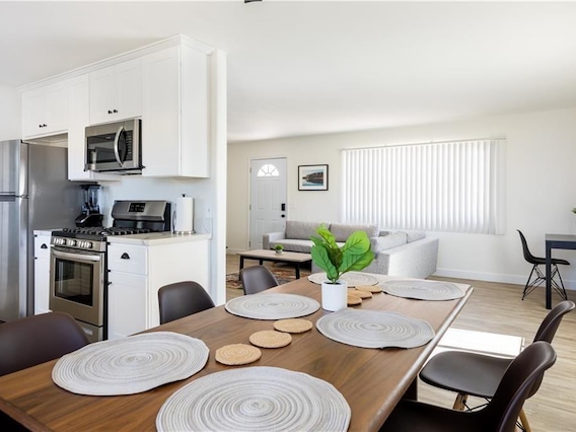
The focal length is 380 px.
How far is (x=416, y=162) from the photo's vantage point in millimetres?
6453

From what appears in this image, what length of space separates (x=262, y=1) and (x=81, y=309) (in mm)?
2743

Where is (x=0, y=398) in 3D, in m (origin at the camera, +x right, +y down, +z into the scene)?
(-0.66, 0.42, 0.88)

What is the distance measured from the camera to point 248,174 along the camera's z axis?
8482 millimetres

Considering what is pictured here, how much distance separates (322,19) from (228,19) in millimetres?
675

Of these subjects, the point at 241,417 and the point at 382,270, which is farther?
the point at 382,270

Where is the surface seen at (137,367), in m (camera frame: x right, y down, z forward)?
(-0.40, 0.40, 1.02)

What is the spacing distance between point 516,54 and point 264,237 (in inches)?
192

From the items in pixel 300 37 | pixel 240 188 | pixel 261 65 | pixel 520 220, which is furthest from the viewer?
pixel 240 188

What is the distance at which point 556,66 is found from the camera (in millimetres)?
3615

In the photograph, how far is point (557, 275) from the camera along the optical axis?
5.38m

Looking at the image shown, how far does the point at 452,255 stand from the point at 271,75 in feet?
13.8

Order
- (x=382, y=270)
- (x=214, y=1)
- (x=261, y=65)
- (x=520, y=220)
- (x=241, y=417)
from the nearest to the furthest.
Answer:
(x=241, y=417)
(x=214, y=1)
(x=261, y=65)
(x=382, y=270)
(x=520, y=220)

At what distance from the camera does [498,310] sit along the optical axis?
168 inches

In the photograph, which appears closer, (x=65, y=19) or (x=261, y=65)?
(x=65, y=19)

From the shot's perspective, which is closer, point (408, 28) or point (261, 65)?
point (408, 28)

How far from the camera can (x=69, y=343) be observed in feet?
4.50

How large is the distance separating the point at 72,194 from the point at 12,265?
88 cm

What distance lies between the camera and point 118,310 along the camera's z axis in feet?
9.74

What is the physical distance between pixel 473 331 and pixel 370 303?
2.38m

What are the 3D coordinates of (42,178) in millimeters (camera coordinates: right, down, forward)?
(-2451, -369, 3812)

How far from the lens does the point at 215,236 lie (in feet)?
10.8

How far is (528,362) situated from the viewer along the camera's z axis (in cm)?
108
